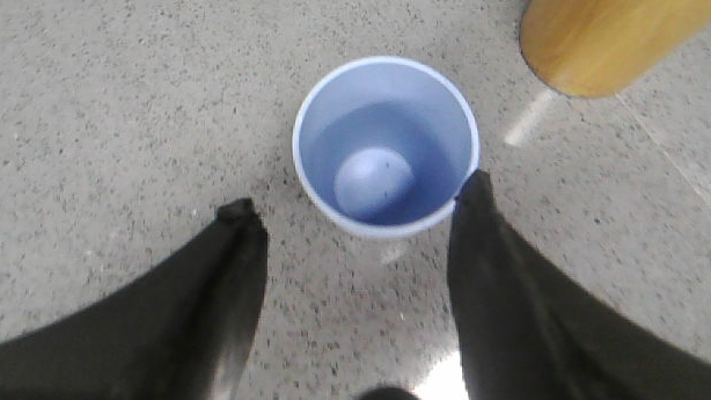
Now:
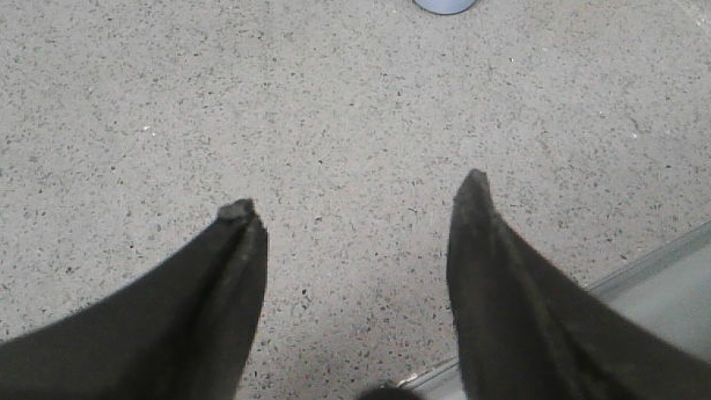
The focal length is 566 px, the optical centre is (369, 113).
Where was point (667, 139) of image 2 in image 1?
hidden
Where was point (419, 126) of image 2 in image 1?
out of view
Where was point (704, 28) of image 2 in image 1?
[705, 198]
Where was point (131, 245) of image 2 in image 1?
out of view
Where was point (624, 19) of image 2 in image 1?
[609, 199]
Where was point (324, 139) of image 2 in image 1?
out of view
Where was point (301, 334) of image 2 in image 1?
out of view
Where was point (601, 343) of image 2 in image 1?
on the gripper
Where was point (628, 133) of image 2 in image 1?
hidden
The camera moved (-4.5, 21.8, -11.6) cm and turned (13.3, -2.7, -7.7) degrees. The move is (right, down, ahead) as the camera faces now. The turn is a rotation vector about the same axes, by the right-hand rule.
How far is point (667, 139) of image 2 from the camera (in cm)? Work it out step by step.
Same point in image 1: hidden, so can't triangulate
Estimated depth ≈ 37.3 cm
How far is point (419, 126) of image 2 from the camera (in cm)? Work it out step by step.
Same point in image 1: out of view, so can't triangulate
Estimated depth ≈ 37.0 cm
